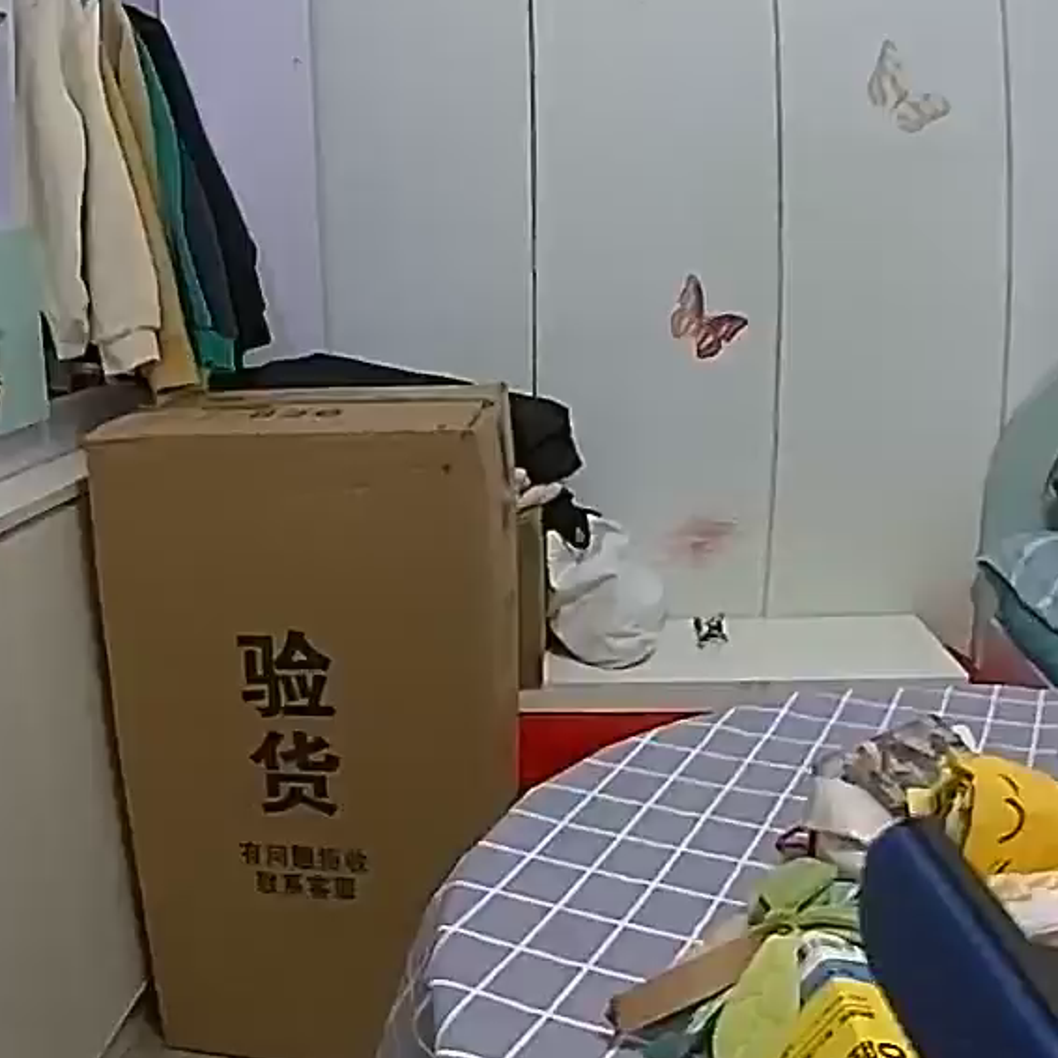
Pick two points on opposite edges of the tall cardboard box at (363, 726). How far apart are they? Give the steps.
Actual size ≈ 46.2 cm
Edges: (118, 743), (515, 716)
Apparent size = √((515 - 118)² + (743 - 716)²) = 398 px
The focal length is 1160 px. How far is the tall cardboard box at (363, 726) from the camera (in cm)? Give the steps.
Depth = focal length · actual size / apparent size = 1160 · 46.2 / 398 = 134.7 cm
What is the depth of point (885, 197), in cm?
168.0
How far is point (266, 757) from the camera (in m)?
1.288
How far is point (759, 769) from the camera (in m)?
0.640
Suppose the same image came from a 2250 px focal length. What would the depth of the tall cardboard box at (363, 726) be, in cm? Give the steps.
Depth = focal length · actual size / apparent size = 2250 · 46.2 / 398 = 261.2 cm
